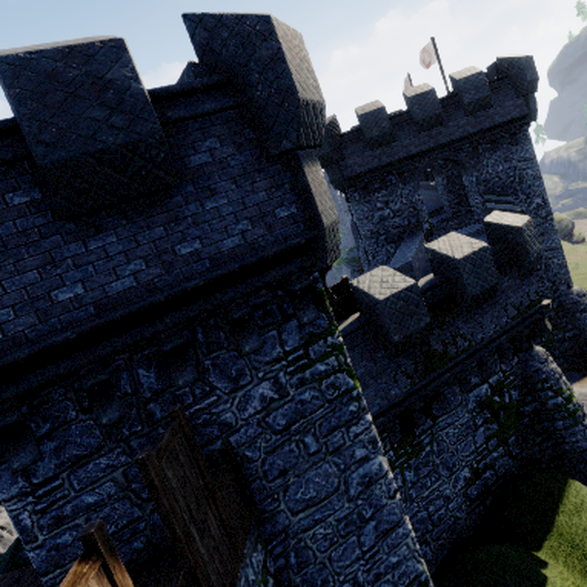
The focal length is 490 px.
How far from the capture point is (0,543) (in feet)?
77.9

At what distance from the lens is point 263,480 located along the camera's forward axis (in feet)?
25.5

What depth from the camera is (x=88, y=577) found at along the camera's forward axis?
414 cm

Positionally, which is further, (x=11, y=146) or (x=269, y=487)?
(x=269, y=487)

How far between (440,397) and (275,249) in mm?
10409

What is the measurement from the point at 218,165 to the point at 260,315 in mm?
2320

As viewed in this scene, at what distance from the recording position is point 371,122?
23048 mm

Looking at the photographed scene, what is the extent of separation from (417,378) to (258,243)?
9208mm

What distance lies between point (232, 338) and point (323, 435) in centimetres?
222

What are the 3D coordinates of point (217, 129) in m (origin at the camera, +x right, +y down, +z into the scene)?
(-1.02, -2.28, 6.76)

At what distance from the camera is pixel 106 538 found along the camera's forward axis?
4.43 metres

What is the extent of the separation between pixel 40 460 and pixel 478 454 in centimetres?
1390

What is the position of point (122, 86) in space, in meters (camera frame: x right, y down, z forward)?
(-1.97, -2.43, 5.79)

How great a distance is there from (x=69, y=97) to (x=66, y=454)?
14.2ft

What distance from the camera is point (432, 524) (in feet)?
51.3

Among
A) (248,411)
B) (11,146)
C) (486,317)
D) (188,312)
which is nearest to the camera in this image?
(11,146)

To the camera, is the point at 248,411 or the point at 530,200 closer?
the point at 248,411

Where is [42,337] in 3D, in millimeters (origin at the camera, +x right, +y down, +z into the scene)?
(-2853, 466, 6109)

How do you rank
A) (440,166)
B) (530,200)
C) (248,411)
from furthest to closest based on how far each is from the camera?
(440,166) > (530,200) > (248,411)

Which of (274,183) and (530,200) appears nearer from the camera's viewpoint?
(274,183)

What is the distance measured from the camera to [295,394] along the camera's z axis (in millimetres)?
7913

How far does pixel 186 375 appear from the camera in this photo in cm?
708

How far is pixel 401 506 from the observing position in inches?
348
